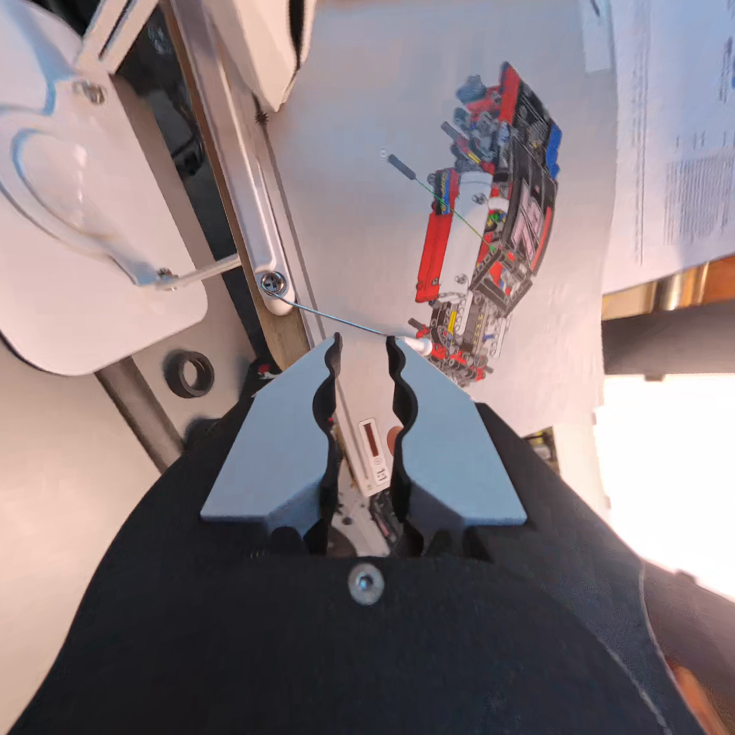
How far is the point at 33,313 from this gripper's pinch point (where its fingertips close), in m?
0.20

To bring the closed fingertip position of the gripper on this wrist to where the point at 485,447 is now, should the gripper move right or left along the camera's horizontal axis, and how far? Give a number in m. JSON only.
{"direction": "right", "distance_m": 0.030}

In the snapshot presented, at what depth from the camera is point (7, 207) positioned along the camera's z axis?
18.1 cm

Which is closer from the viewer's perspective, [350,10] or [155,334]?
[350,10]

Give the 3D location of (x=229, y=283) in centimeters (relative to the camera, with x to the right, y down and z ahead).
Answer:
(-17.7, -10.7, 39.4)

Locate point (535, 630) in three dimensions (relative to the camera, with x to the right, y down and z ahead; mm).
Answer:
(24, 38, 45)

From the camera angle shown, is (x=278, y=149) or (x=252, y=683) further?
(x=278, y=149)

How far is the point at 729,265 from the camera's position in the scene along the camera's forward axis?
2.61 meters

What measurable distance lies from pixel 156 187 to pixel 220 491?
0.33 meters

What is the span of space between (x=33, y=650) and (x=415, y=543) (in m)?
0.29

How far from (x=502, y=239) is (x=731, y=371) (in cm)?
23.3

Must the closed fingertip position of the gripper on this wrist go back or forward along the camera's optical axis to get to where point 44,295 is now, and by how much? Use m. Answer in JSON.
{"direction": "forward", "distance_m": 0.039}

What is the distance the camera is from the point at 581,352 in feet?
0.71

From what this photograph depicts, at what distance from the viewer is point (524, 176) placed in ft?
0.56

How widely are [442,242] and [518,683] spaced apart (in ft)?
0.56

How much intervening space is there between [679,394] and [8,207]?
518mm

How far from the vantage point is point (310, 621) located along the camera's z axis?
4.5cm

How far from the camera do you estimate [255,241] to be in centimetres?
14.0

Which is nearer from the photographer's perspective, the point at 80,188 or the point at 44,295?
the point at 44,295

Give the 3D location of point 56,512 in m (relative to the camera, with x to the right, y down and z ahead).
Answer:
(-0.185, 0.086, 0.183)

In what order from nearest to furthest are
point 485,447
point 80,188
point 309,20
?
point 485,447
point 309,20
point 80,188

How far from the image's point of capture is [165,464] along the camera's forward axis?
25.5 centimetres

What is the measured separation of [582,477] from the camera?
34.6 centimetres

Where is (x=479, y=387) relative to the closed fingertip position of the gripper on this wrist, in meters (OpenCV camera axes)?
(0.073, 0.027, 0.049)

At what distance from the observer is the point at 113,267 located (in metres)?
0.23

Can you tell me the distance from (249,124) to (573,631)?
0.19 meters

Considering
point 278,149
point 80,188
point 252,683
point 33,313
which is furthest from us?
point 80,188
